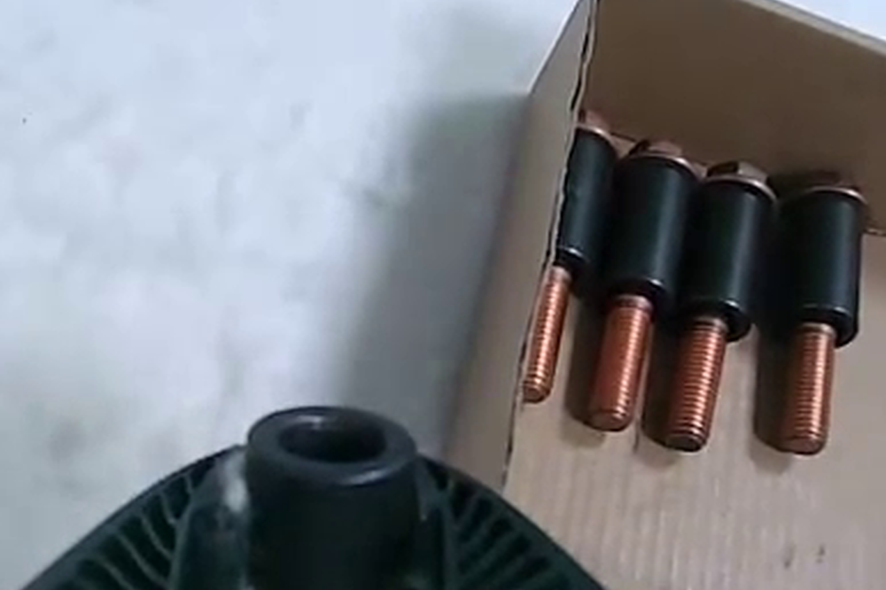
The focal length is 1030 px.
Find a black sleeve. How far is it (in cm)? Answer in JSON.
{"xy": [320, 579], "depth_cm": 12.4}
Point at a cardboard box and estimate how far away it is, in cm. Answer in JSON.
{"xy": [813, 72], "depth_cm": 23.4}
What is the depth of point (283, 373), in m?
0.215
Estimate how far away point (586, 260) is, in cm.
23.8
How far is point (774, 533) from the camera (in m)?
0.220
